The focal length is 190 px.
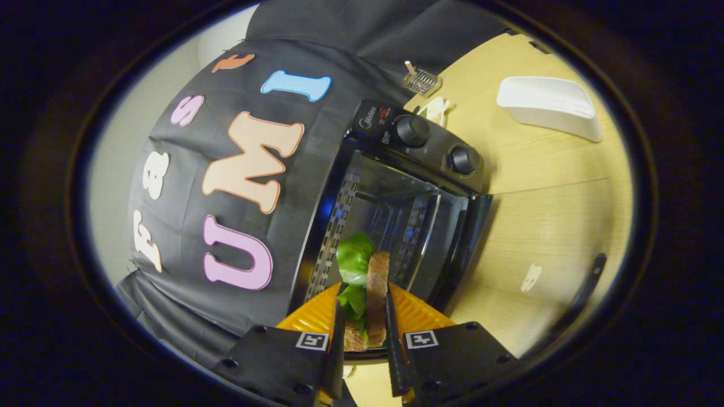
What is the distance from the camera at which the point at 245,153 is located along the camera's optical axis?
1.659 ft

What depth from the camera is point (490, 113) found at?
21.7 cm

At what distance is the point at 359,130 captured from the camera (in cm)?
13.7

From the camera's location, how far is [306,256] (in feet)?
0.449

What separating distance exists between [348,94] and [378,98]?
12.9 cm

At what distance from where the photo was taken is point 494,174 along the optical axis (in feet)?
0.664

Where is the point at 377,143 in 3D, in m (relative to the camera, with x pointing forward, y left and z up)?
(0.143, -0.009, 0.064)

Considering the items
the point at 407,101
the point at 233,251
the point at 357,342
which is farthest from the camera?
the point at 407,101

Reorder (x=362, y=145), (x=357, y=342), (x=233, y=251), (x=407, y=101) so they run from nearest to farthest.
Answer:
(x=357, y=342)
(x=362, y=145)
(x=233, y=251)
(x=407, y=101)

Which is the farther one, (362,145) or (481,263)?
(481,263)

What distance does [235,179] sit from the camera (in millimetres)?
499

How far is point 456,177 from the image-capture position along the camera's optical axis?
0.171 m

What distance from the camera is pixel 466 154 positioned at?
0.160 meters

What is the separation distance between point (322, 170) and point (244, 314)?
742 mm

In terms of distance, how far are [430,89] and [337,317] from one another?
60.1 centimetres

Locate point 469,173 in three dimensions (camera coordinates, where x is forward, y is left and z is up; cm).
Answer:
(17.4, -11.1, 4.7)

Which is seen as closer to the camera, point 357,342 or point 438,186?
point 357,342

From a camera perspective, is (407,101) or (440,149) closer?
(440,149)

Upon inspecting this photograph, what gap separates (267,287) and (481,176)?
720mm

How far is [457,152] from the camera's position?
16.8 centimetres

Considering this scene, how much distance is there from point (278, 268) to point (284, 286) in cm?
8.5

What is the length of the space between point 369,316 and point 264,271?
0.605 meters

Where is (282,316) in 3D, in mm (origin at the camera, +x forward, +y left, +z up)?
(564, 333, -479)
